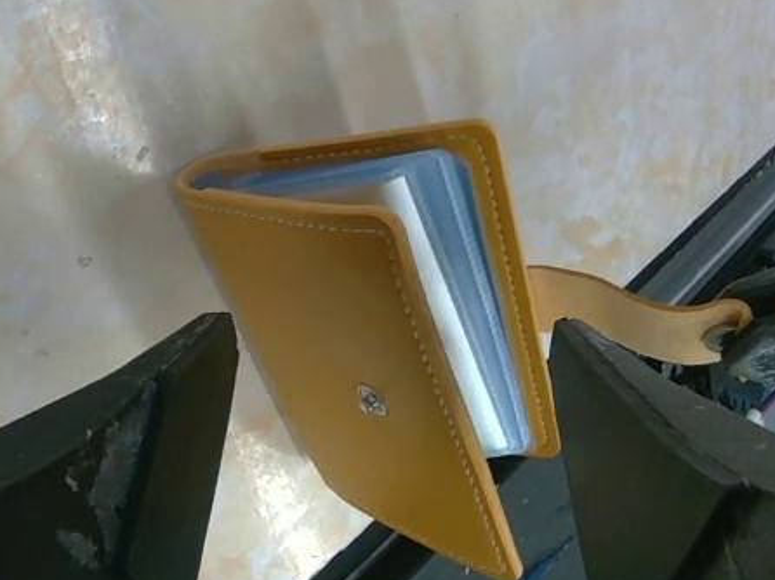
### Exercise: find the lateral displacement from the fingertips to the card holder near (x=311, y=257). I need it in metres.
0.015m left

